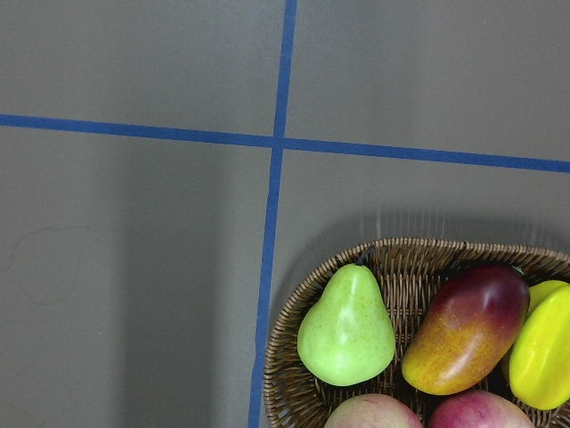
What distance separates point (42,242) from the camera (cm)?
It's about 37 centimeters away.
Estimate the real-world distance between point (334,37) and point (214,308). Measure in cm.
Roughly 27 centimeters in a straight line.
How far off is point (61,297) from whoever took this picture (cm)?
37 centimeters, roughly.
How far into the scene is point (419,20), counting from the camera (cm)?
Depth: 37 centimeters.
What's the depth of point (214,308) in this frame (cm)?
37 centimeters.
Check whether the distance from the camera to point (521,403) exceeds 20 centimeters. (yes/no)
Yes
